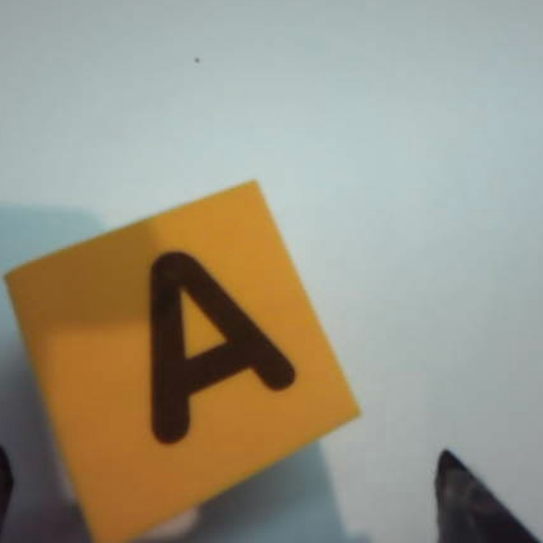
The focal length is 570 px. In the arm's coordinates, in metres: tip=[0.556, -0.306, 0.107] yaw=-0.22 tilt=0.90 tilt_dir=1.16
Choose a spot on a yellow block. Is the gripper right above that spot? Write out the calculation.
Yellow block: pixel (182, 357)
Going straight down, the gripper lands at: (219, 471)
Error right in the image ≈ -0.008 m
Error up in the image ≈ 0.017 m
Image right, in the arm's axes = (cos(yaw), sin(yaw)) = (cos(-0.22), sin(-0.22)) = (0.976, -0.218)
Image up, in the arm's axes = (-sin(yaw), cos(yaw)) = (0.218, 0.976)
Move = error right * image right + error up * image up = -0.008 * (0.976, -0.218) + 0.017 * (0.218, 0.976) = (-0.004, 0.018) m
Target = tip + move = (0.556, -0.306) + (-0.004, 0.018) = (0.552, -0.288) m
Length of the move = sqrt((-0.004)^2 + 0.018^2) = 0.018 m
Lined up (within 0.02 m)? 0.018 < 0.02, so yes
